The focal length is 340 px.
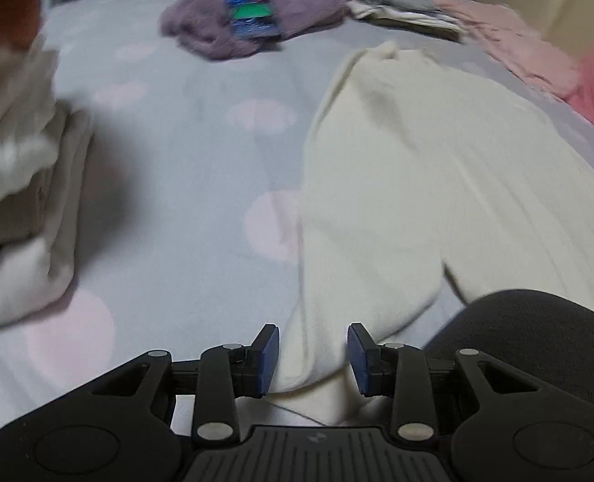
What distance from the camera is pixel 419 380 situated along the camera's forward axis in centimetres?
8.0

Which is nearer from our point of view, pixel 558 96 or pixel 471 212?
pixel 471 212

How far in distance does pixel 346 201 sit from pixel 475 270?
0.115 meters

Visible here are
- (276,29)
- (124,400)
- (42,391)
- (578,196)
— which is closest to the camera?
(124,400)

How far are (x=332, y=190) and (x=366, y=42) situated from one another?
0.409 metres

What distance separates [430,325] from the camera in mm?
215

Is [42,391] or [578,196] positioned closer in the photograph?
[42,391]

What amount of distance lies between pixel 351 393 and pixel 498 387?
114 millimetres

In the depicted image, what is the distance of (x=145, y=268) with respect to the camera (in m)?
0.210

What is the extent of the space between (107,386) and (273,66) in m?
0.425

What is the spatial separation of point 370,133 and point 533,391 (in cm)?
31.3

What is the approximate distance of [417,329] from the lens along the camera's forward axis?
0.693 feet

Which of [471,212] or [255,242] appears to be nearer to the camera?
[255,242]

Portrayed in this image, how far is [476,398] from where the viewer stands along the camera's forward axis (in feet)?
0.219

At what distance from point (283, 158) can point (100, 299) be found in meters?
0.183

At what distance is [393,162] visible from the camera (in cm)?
31.5

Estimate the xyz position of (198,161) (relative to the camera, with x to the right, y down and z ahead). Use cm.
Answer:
(-8.2, -6.6, 27.8)

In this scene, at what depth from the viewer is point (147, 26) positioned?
48.2cm

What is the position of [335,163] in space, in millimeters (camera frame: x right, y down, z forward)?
(33, -68, 299)

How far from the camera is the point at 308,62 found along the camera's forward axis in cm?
43.3

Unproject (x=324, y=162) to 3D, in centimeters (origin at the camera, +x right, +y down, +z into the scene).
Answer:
(2.3, -6.8, 29.8)

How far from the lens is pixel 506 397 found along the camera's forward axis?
0.064 meters

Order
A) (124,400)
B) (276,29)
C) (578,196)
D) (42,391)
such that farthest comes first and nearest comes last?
(276,29), (578,196), (42,391), (124,400)
